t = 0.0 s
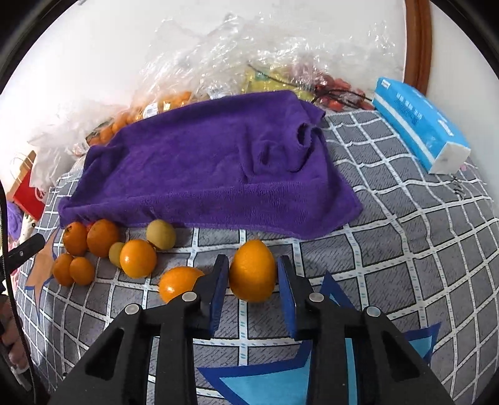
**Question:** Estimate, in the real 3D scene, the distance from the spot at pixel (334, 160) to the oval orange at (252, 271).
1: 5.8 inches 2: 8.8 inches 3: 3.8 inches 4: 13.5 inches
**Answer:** 1: 5.8 inches

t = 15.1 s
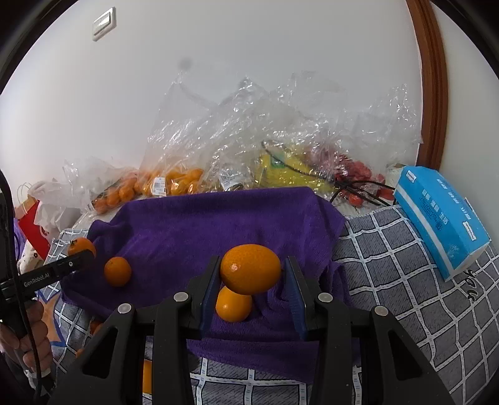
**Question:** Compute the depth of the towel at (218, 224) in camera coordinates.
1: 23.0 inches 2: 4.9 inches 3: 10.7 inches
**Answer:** 3: 10.7 inches

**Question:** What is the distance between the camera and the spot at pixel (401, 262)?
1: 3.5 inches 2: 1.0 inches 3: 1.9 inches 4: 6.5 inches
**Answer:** 4: 6.5 inches

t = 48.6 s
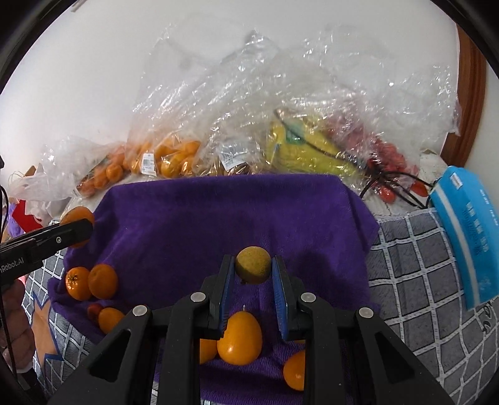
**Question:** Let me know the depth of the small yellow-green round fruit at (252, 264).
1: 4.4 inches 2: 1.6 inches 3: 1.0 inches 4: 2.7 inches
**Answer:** 1: 4.4 inches

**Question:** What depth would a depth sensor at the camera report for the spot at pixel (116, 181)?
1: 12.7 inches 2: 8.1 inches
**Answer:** 1: 12.7 inches

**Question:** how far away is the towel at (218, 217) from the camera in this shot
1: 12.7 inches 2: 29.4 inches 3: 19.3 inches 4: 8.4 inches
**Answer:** 4: 8.4 inches

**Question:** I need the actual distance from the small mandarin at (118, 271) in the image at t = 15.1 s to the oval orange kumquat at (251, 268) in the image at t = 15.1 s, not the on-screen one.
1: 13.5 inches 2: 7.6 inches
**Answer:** 2: 7.6 inches

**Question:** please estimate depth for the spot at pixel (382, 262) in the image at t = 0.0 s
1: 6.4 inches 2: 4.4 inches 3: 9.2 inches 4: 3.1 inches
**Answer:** 2: 4.4 inches

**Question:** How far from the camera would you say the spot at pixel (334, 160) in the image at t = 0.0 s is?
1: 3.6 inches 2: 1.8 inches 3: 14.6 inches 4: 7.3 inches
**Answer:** 4: 7.3 inches

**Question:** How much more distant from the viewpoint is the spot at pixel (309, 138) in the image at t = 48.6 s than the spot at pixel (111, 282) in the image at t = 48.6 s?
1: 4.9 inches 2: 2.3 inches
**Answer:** 2: 2.3 inches

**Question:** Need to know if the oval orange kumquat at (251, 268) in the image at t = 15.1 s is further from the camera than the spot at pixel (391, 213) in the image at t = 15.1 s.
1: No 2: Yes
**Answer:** 1: No

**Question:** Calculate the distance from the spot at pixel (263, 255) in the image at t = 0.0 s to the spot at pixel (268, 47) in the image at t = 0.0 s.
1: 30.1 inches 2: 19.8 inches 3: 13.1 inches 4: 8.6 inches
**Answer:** 3: 13.1 inches

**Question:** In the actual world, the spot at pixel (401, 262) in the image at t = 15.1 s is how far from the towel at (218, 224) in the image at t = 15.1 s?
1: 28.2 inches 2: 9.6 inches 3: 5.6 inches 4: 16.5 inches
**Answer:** 2: 9.6 inches

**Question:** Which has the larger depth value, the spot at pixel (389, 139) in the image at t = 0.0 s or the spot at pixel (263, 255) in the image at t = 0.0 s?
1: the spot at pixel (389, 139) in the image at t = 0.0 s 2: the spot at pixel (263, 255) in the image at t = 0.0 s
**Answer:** 1: the spot at pixel (389, 139) in the image at t = 0.0 s

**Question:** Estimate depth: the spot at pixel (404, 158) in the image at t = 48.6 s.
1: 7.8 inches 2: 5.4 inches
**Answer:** 1: 7.8 inches

